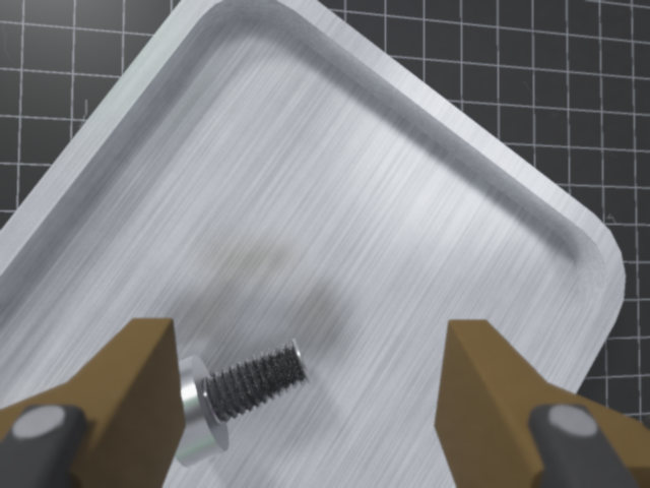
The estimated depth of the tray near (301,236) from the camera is 15.3 centimetres.
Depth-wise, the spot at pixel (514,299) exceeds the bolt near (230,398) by 3.9 centimetres.
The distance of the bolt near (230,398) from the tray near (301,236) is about 5.9 centimetres.
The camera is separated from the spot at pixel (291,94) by 15.4 centimetres.
